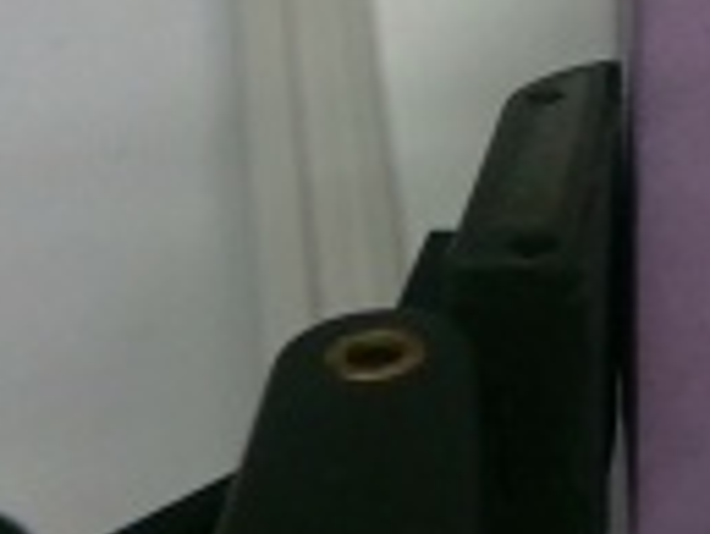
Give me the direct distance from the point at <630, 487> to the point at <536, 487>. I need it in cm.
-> 0.6 cm.
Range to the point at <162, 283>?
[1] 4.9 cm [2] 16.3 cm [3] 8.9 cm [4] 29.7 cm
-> 2
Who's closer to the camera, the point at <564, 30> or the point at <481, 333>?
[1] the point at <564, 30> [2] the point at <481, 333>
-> 2
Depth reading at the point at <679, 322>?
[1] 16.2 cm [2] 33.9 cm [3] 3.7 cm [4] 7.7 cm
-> 4
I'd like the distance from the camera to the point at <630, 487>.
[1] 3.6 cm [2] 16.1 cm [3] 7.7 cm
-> 3
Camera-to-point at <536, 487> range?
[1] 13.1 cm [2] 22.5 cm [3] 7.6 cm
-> 3
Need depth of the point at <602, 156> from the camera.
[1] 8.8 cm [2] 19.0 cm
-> 1
